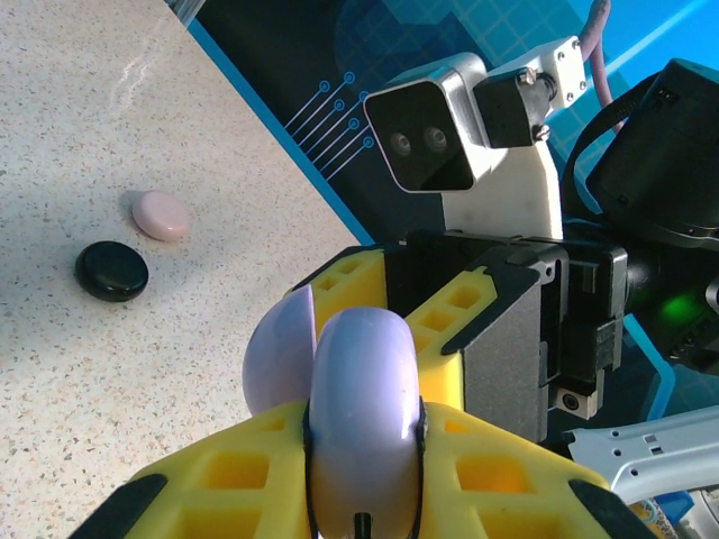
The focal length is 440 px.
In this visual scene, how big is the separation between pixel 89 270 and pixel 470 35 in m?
0.551

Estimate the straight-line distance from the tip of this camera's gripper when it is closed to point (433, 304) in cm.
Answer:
4.8

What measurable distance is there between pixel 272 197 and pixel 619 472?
0.469m

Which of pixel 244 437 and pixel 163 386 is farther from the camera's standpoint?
pixel 163 386

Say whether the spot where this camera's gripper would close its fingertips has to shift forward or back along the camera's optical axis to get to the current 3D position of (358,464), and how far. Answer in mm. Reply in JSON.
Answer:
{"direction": "back", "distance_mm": 25}

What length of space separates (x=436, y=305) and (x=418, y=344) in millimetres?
16

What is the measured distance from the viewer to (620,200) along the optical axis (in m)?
0.184

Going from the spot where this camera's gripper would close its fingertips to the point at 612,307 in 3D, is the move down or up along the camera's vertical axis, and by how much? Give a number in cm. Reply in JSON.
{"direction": "up", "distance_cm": 2.2}

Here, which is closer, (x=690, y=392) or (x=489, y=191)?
(x=489, y=191)

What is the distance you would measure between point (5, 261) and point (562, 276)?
1.073 feet

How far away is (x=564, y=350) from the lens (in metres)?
0.145

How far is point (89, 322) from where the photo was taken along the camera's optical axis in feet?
0.980

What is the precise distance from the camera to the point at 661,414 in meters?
0.677

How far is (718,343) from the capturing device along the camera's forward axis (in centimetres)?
20.2

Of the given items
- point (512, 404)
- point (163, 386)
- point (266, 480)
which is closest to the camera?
point (266, 480)

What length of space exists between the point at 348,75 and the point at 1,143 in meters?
0.469

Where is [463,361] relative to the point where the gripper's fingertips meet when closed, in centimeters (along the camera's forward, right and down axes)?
(1.6, 2.5, -1.1)

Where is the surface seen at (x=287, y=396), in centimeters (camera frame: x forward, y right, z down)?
(10.0, -1.6, 2.9)

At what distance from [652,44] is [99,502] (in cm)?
71.3

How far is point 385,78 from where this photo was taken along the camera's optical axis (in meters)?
0.649

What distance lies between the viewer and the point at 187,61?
59.3 centimetres

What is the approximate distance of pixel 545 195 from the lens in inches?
6.35

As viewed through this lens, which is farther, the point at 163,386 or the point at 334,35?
the point at 334,35

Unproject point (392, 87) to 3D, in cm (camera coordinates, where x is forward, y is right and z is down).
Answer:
(15.6, 1.2, -6.5)

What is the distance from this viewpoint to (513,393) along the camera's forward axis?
12.3 centimetres

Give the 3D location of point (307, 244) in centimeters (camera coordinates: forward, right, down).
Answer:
(56.0, -6.7, -3.1)

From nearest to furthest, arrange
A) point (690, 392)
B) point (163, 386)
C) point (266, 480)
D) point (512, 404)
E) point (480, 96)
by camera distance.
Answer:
point (266, 480) → point (512, 404) → point (480, 96) → point (163, 386) → point (690, 392)
